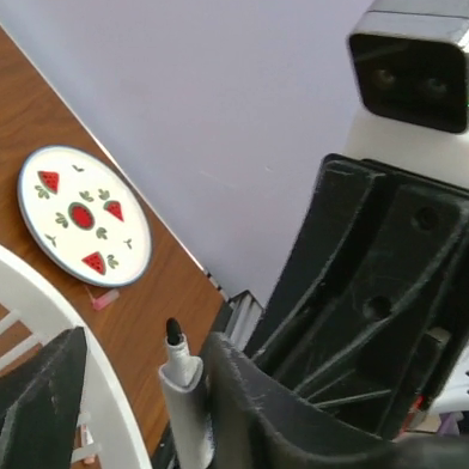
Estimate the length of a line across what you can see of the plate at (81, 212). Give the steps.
Actual size ≈ 20.4 cm
Opposite edges: (26, 159), (141, 274)
Size in the image = √((141 - 26)² + (274 - 159)²) = 163 px
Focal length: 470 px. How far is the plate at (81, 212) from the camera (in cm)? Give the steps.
Depth = focal length · actual size / size in the image = 470 · 20.4 / 163 = 58.8 cm
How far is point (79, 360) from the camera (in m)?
0.139
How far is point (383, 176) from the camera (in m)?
0.169
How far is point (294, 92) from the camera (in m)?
0.643
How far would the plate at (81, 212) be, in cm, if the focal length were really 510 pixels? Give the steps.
Depth = focal length · actual size / size in the image = 510 · 20.4 / 163 = 63.8 cm
